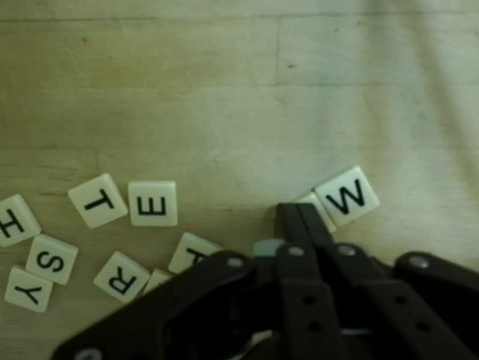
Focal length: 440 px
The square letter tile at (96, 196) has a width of 1.9 cm.
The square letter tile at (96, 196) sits 17.6 cm from the camera.
